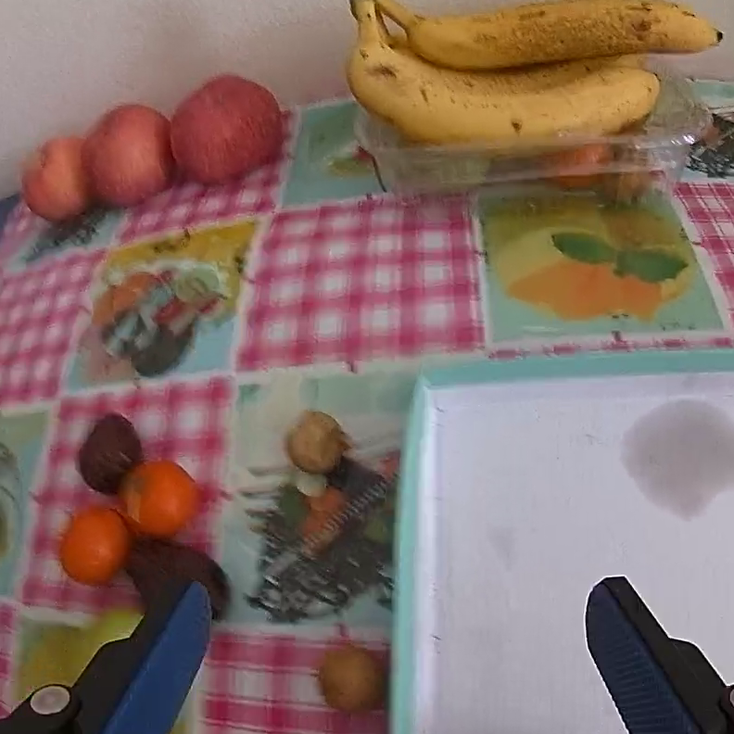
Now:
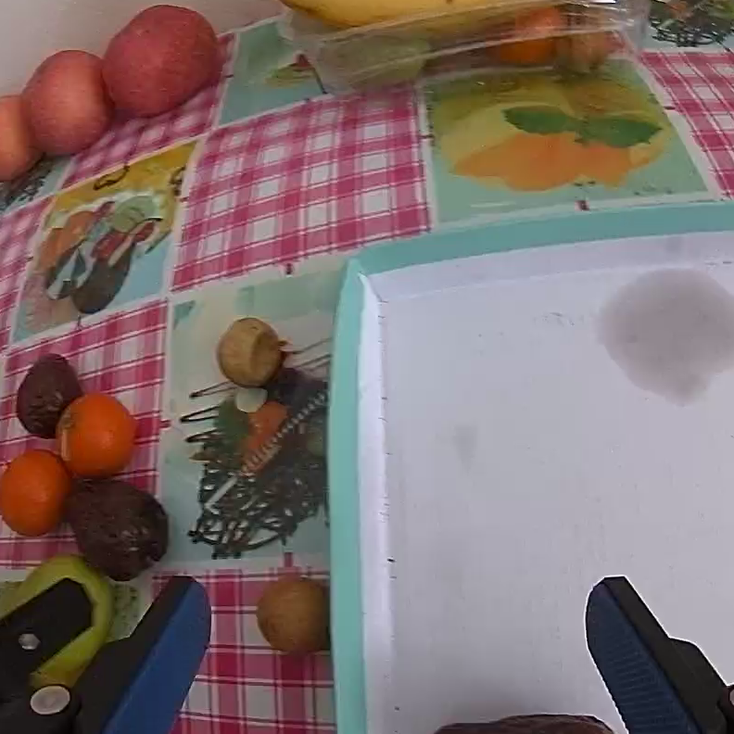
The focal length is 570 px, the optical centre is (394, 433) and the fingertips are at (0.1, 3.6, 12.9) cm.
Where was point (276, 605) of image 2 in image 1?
[337, 671]
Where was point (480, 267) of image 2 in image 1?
[527, 388]
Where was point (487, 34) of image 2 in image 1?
[545, 161]
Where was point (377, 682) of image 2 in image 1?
out of view
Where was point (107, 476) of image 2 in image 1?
[171, 539]
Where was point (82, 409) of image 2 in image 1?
[151, 475]
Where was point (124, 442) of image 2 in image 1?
[188, 509]
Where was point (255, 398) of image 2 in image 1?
[315, 482]
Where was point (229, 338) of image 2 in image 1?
[300, 429]
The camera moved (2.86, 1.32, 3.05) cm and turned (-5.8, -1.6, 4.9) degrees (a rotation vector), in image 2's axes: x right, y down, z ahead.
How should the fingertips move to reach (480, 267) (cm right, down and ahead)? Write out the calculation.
In image 1: (527, 388)
Lens distortion: small
With the camera's turn undone = (527, 388) rotated by (5.8, 1.6, -4.9) degrees = (539, 317)
Shift in x = 539 - 480 = 59 px
Pixels from centre = 539 - 394 = 145 px
Depth = (focal length × move right - pixels from centre × move ahead) / shift = (570 × 2.86 - 145 × 3.05) / 59 = (1630.2 - 442.25) / 59 = 1187.95 / 59 = 20.1 cm
Right of the camera ≈ 3.2 cm
Down from the camera ≈ -6.1 cm
From the fingertips = (right, down, depth) - fingertips = (3.2, -6.1, 20.1) - (0.1, 3.6, 12.9) = (3.1, -9.7, 7.2) cm
Would closing now pinch that exact spot? no
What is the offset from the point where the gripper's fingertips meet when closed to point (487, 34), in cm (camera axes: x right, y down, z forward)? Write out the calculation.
In image 1: (545, 161)
Lens distortion: large, but it has little effect on this depth
With the camera's turn undone = (545, 161) rotated by (5.8, 1.6, -4.9) degrees = (543, 70)
Shift in x = 543 - 487 = 56 px
Pixels from centre = 543 - 394 = 149 px
Depth = (focal length × move right - pixels from centre × move ahead) / shift = (570 × 2.86 - 149 × 3.05) / 56 = (1630.2 - 454.45) / 56 = 1175.75 / 56 = 21.0 cm
Right of the camera ≈ 4.2 cm
Down from the camera ≈ -18.1 cm
From the fingertips = (right, down, depth) - fingertips = (4.2, -18.1, 21.0) - (0.1, 3.6, 12.9) = (4.1, -21.7, 8.1) cm
Would closing now pinch that exact spot? no
